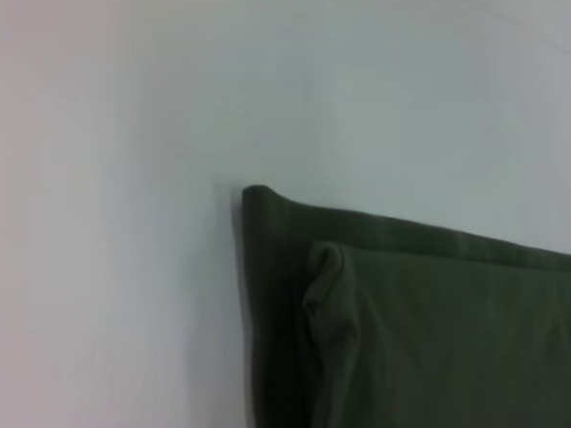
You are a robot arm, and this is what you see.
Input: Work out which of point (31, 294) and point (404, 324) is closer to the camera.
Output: point (31, 294)
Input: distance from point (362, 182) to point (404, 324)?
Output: ~7.9 cm
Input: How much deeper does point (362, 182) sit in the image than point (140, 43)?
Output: ~5.5 cm
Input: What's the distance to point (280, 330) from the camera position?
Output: ~24.1 cm
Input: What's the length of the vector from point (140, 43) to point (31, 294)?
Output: ~12.2 cm
